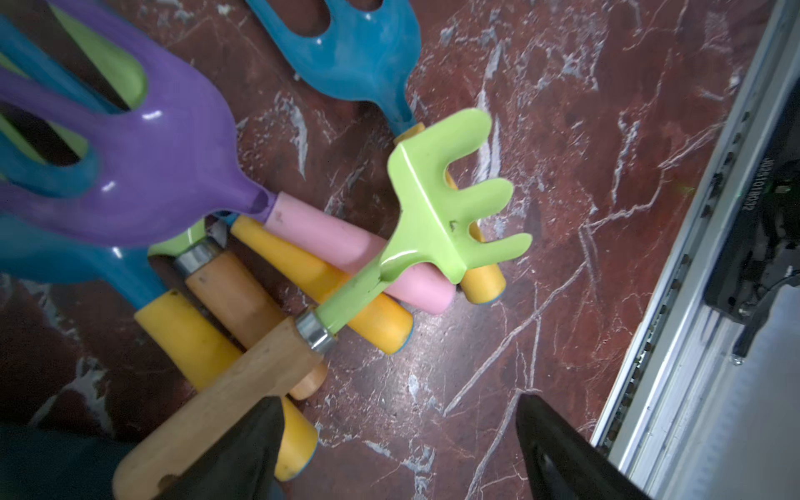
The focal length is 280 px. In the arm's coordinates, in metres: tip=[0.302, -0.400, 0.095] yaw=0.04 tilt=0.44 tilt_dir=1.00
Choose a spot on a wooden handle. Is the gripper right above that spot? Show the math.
Wooden handle: pixel (271, 368)
Going straight down, the gripper lands at: (373, 339)
Error right in the image ≈ -0.045 m
Error up in the image ≈ 0.006 m (as if seen from straight overhead; perspective puts the point's pixel below the landing spot)
Image right, in the arm's axes = (cos(yaw), sin(yaw)) = (cos(0.04), sin(0.04)) = (0.999, 0.040)
Image up, in the arm's axes = (-sin(yaw), cos(yaw)) = (-0.040, 0.999)
Move = error right × image right + error up × image up = -0.045 × (0.999, 0.040) + 0.006 × (-0.040, 0.999) = (-0.045, 0.004) m
New position = tip + move = (0.302, -0.400) + (-0.045, 0.004) = (0.257, -0.396) m
Length of the move = √((-0.045)² + 0.004²) = 0.045 m
Lined up (within 0.02 m)? 0.045 ≥ 0.02, so no
